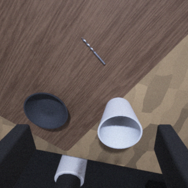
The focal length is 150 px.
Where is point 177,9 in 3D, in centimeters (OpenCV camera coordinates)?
(14.2, -14.4, 24.3)

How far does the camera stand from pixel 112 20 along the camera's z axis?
263mm

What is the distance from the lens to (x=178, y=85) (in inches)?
12.05

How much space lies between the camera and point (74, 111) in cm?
36.5

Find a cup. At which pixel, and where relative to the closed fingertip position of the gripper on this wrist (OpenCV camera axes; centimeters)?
[119,125], offset (5.9, 4.7, 24.7)

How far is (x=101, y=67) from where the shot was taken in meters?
0.31

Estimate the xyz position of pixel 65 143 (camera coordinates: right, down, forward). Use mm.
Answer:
(-76, 134, 418)

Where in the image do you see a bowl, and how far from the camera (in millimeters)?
[45, 110], 367 millimeters

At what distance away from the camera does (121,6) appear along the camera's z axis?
25.2 cm

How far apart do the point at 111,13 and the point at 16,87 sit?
0.25 m

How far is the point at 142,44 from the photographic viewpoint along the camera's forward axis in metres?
0.28

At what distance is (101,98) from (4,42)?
219mm

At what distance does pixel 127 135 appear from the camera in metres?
0.31

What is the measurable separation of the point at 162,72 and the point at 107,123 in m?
0.16

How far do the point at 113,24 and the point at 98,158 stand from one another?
0.35m

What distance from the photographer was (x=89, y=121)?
1.229 ft
